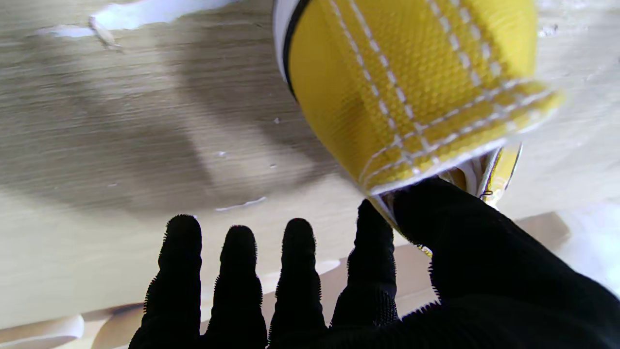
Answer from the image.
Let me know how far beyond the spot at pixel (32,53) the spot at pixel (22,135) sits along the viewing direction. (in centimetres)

2.4

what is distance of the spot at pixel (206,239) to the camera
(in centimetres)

23.4

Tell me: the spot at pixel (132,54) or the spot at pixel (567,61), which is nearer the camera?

spot at pixel (132,54)

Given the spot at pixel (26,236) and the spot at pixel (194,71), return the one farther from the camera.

spot at pixel (26,236)

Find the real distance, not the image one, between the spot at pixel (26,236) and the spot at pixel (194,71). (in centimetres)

17.7

